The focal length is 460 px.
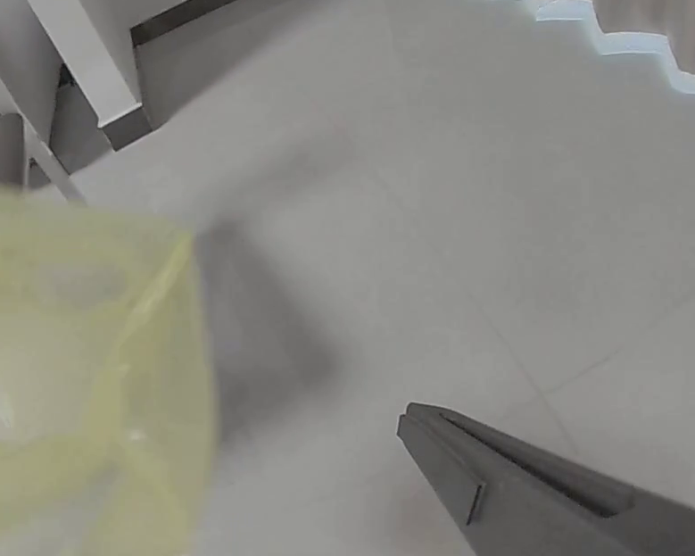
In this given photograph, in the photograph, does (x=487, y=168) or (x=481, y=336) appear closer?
(x=481, y=336)

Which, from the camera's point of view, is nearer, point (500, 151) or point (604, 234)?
point (604, 234)

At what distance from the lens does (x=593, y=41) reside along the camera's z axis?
3.445 feet

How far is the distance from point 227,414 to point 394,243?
0.391 m

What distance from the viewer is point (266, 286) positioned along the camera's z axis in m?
0.814

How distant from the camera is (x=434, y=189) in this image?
87.7 centimetres

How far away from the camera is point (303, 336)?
2.447 feet

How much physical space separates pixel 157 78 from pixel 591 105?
129.1 cm

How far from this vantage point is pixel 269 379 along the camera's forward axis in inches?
27.98

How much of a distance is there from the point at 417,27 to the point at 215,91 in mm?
620

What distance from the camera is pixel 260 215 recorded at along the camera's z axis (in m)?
0.918

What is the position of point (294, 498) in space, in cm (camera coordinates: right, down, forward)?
(-5.5, 29.1, 60.5)

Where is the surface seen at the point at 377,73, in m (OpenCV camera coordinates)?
(0.097, -0.504, 1.130)

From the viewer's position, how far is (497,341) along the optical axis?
69.3cm

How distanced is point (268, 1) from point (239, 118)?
0.777 metres

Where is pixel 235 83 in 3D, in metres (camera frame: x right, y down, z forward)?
(-0.303, -0.561, 1.244)

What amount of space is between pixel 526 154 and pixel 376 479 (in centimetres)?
62.6

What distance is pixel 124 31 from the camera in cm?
140.3

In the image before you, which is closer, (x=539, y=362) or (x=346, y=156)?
(x=539, y=362)

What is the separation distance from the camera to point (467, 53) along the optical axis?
110.9cm

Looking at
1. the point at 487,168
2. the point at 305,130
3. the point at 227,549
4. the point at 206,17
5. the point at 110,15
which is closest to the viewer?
the point at 227,549

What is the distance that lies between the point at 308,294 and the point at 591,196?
514mm

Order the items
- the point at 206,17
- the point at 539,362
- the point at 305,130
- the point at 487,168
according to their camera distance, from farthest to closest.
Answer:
the point at 206,17
the point at 305,130
the point at 487,168
the point at 539,362
